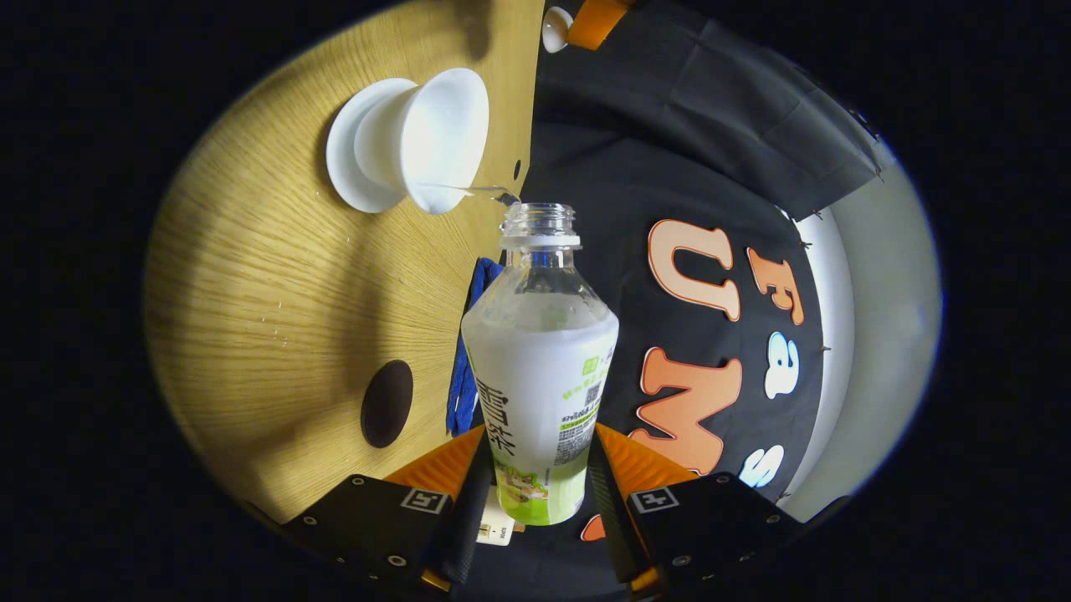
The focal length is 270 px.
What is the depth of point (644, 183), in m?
0.69
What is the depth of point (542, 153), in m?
0.68
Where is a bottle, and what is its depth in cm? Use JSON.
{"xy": [537, 324], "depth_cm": 8.0}
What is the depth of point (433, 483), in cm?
7.6
